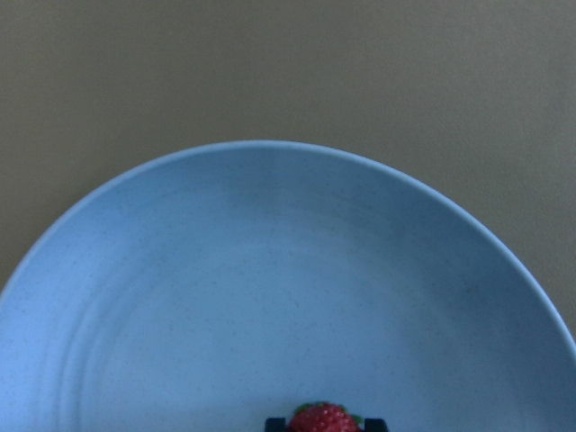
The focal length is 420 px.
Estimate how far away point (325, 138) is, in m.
0.169
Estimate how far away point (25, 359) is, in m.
0.163
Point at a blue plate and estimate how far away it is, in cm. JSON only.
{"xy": [235, 283], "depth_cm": 16.9}
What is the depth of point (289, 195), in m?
0.157
